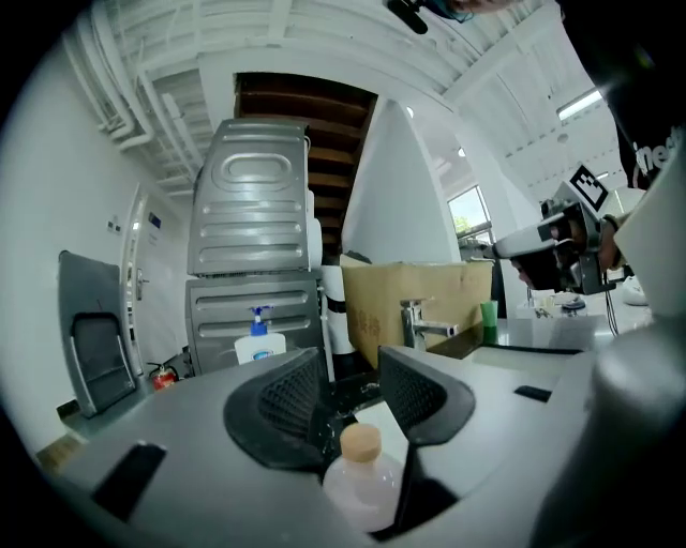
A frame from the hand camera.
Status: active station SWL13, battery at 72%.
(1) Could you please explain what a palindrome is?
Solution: A palindrome is a word or phrase that reads the same forwards and backwards, such as "level".
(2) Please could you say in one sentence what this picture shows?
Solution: It shows a gripper's view of a small bottle with a tan cap, in a bright room with a tap, a cardboard-like box and stacked grey appliances.
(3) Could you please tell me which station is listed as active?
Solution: Station SWL13.
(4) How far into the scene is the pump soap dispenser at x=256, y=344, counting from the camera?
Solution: Estimated at 25.6 centimeters.
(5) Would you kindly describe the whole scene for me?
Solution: This is a wide fisheye view of a white-walled room, with dark gripper jaws in the foreground near a small bottle with a tan cap. Behind them are a metal tap, a large brown box, a pump bottle with a blue top and two stacked grey appliances. The underside of a staircase rises behind, and part of a person is visible on the right next to a device with a black-and-white marker.
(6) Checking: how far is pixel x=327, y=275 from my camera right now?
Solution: Approximately 131.5 centimeters.
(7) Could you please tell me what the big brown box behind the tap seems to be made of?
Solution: It looks like cardboard.
